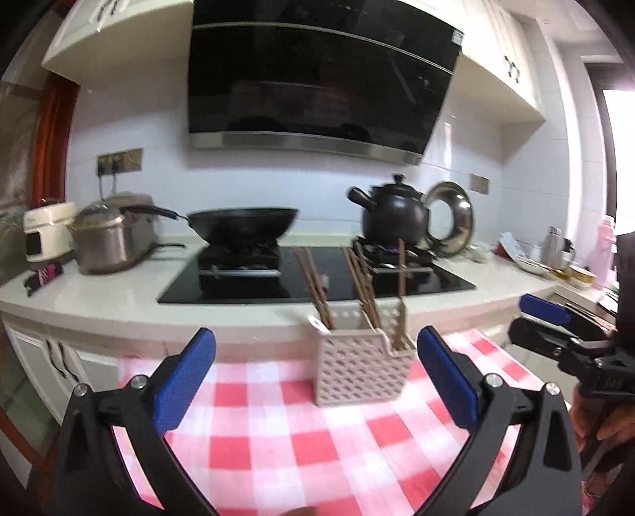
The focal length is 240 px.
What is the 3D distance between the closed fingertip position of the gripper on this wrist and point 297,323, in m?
0.283

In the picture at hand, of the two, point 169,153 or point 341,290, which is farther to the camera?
point 169,153

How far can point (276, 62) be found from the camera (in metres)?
0.554

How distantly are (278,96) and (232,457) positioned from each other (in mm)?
882

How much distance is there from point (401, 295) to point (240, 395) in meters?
0.307

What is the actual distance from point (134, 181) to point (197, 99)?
43.7 cm

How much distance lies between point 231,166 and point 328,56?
529 mm

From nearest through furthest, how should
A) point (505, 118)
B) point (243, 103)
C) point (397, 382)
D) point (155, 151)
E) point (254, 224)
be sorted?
point (397, 382) → point (254, 224) → point (243, 103) → point (155, 151) → point (505, 118)

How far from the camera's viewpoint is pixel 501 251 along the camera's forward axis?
1047 mm

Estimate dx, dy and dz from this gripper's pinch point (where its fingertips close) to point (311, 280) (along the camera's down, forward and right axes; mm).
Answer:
(-8, 222, -7)

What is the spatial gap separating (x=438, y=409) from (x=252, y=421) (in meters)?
0.295

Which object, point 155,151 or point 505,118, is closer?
point 155,151

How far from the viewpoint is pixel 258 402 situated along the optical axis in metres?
0.332

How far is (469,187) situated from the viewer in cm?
109.7

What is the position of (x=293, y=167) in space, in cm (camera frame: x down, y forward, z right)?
(-36.3, 89.5, -8.8)

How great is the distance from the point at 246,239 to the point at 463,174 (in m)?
1.140

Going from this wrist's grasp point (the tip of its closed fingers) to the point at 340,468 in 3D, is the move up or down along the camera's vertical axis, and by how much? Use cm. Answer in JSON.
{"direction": "down", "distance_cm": 22.4}

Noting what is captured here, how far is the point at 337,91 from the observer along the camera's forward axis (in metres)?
0.657

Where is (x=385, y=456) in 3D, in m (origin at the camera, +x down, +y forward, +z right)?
(0.257, 0.239, 0.091)

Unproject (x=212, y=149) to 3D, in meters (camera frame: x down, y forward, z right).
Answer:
(-0.426, 0.804, -0.395)

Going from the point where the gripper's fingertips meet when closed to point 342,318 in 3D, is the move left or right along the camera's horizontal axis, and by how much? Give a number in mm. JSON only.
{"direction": "right", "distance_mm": 40}

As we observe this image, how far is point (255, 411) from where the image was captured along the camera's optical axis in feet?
1.025

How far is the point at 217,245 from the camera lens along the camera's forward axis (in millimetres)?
574

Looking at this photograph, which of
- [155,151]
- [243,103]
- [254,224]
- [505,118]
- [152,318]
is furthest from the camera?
[505,118]

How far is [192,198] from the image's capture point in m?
0.840

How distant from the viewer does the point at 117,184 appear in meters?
0.733

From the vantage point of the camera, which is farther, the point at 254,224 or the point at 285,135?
the point at 285,135
